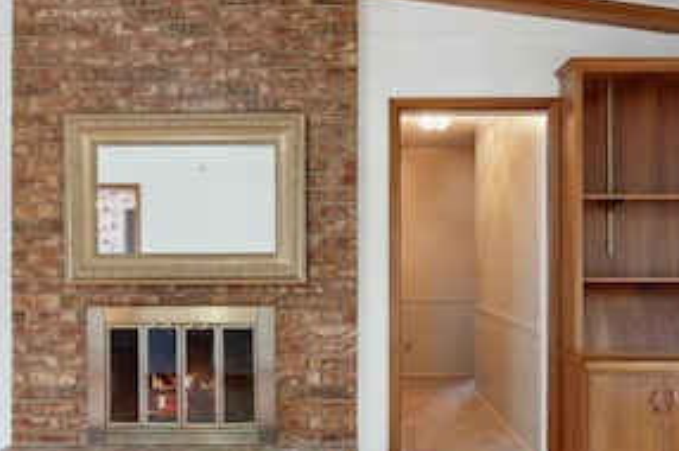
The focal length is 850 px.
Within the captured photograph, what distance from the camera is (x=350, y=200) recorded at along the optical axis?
4546 mm

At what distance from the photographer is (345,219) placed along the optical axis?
14.9 feet

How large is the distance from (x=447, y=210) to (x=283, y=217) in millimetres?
5367

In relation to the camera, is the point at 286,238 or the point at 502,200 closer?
the point at 286,238

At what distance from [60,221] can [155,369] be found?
36.3 inches

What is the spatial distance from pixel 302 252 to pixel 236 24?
4.08 feet

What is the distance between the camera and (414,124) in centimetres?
842

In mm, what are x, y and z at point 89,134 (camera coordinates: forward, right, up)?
(4556, -1301, 464)

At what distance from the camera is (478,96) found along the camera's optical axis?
4678 mm

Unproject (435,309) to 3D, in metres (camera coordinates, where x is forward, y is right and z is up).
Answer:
(9.54, 1.09, -0.96)

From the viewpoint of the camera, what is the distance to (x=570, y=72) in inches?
169

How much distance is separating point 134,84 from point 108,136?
1.02 ft

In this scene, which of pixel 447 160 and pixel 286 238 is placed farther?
pixel 447 160

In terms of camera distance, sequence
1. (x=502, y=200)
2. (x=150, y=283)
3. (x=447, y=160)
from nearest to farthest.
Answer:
(x=150, y=283)
(x=502, y=200)
(x=447, y=160)

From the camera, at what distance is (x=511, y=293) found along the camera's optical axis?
6286mm

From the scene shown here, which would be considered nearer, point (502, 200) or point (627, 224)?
point (627, 224)

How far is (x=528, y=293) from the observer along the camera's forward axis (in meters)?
5.46

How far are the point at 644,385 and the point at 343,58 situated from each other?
2254 millimetres

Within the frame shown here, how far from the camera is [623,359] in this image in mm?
3959

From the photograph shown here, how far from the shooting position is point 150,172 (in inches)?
180

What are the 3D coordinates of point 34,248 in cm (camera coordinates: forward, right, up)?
(456, -161, -13)

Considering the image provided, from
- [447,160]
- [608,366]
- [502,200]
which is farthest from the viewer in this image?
[447,160]

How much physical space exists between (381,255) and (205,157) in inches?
41.9
